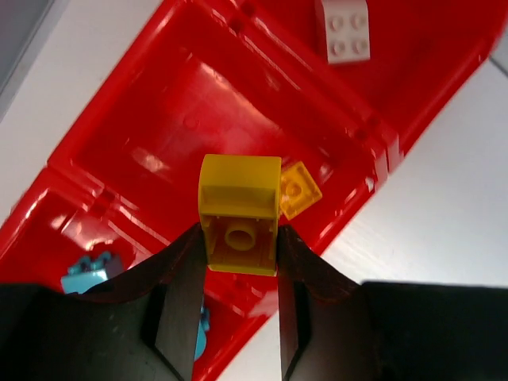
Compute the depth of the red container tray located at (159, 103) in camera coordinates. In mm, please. 231 mm or so.
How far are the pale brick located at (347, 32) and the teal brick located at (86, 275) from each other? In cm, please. I get 25.2 cm.
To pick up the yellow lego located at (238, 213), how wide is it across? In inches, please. Somewhere near 1.2 in.
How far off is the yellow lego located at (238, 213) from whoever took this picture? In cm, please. It's roughly 12.1 cm from the lens.
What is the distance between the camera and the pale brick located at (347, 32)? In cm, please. Around 21.5 cm.
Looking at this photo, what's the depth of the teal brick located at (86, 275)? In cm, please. 22.0 cm, roughly.
